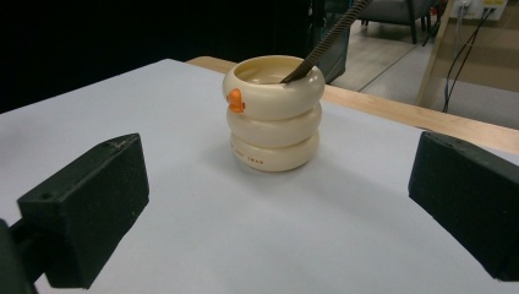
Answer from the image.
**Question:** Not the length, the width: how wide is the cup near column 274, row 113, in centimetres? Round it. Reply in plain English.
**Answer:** The cup near column 274, row 113 is roughly 10 cm across.

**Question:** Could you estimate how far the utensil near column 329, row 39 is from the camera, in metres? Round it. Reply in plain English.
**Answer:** From where the picture was taken, the utensil near column 329, row 39 is about 0.23 m away.

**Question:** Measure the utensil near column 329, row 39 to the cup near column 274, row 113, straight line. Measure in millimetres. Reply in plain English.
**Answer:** distance from the utensil near column 329, row 39 to the cup near column 274, row 113 is roughly 79 mm

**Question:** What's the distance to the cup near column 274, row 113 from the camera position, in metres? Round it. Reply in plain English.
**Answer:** From where the picture was taken, the cup near column 274, row 113 is about 0.24 m away.

